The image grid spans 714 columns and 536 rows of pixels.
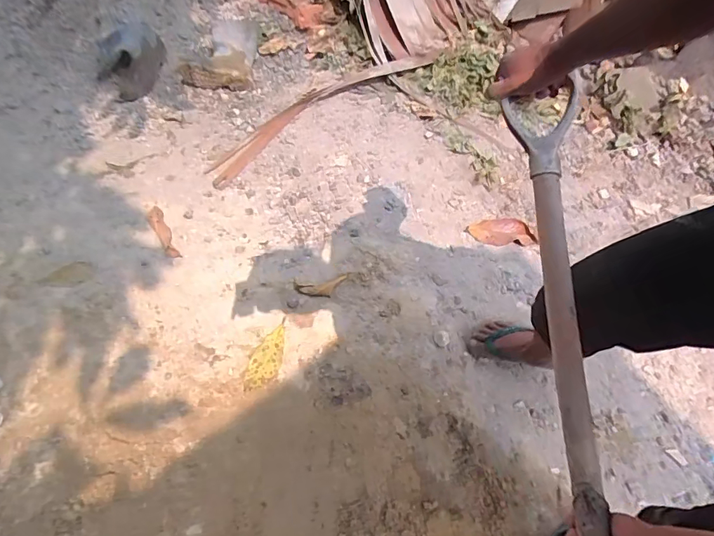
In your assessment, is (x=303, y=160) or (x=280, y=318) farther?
(x=303, y=160)

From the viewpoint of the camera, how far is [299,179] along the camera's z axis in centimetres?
146.8

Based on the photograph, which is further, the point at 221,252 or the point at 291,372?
the point at 221,252

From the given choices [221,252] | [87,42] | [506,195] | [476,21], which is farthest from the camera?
[476,21]

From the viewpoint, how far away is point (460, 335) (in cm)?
124.1

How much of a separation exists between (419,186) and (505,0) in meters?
1.191

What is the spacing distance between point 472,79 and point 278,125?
799 mm

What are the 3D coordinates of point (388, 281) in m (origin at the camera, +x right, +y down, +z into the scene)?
(0.087, 0.032, 1.310)

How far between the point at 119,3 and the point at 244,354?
149.8 cm

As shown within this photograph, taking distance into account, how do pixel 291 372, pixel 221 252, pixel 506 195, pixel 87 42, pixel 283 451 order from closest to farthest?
pixel 283 451, pixel 291 372, pixel 221 252, pixel 506 195, pixel 87 42

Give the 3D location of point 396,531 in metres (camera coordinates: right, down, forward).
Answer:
(0.079, 0.539, 1.000)

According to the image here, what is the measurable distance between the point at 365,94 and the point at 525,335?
1.040 metres

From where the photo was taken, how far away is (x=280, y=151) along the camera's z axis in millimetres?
1514

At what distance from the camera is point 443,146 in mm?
1571

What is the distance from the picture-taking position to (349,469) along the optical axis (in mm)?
1046

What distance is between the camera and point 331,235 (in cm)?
137.7

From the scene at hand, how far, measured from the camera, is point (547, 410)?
1.160 m

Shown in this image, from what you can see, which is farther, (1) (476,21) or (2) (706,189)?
(1) (476,21)

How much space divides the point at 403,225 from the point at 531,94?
74.6cm

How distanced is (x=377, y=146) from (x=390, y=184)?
16.7cm

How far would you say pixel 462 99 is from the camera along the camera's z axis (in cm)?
171.0

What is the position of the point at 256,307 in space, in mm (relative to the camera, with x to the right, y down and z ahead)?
(-271, 103, 1236)

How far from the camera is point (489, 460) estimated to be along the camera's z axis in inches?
43.40
